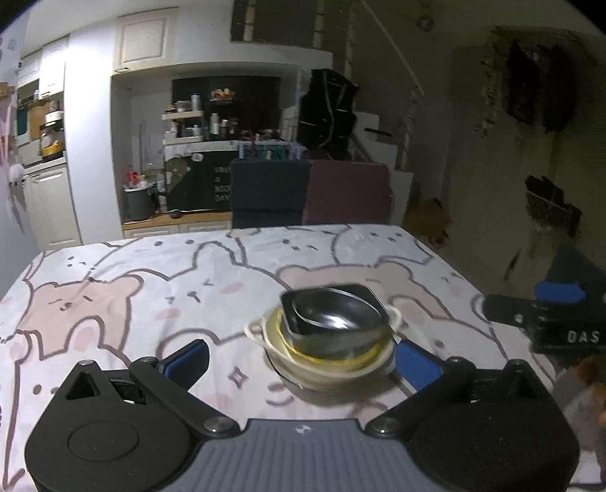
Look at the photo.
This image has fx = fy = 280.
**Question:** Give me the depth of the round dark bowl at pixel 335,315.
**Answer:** 15.6 in.

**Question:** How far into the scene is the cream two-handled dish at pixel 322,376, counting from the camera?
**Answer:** 13.0 in.

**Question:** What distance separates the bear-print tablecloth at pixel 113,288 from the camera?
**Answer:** 20.2 in.

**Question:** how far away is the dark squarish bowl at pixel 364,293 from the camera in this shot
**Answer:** 16.0 in.

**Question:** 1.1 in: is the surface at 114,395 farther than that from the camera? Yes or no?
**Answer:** Yes.

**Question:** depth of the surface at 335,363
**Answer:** 13.3 in.

